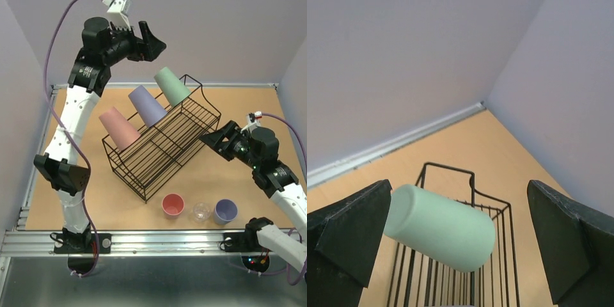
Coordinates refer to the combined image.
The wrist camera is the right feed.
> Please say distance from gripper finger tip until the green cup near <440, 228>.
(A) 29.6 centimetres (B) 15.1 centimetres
(B) 15.1 centimetres
